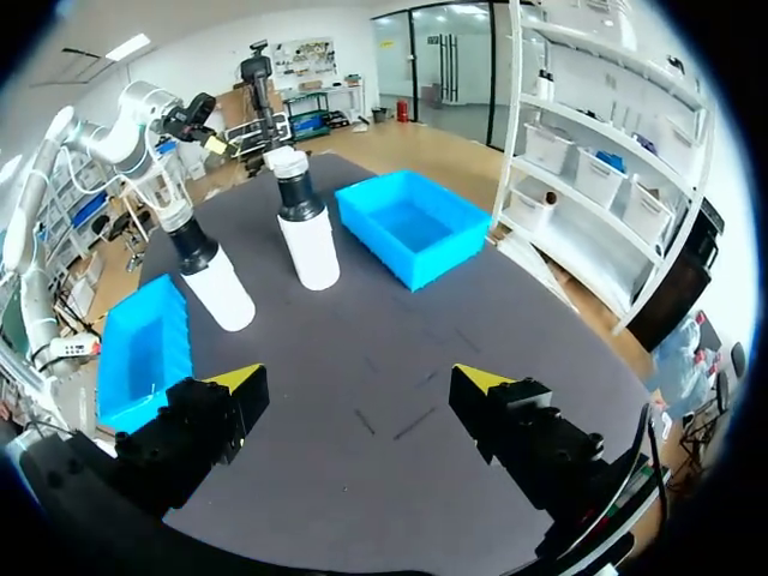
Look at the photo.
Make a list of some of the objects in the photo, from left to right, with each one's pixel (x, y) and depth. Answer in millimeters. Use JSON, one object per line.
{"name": "white bottle", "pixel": [205, 265], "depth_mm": 246}
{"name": "cardboard box", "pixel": [235, 107], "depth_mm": 2767}
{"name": "white bottle", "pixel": [303, 217], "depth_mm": 288}
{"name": "red fire extinguisher", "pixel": [402, 112], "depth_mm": 3769}
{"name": "blue plastic bin", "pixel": [420, 229], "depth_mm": 456}
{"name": "white plastic basket", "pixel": [533, 214], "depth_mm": 1261}
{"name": "white plastic basket", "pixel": [549, 150], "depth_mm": 989}

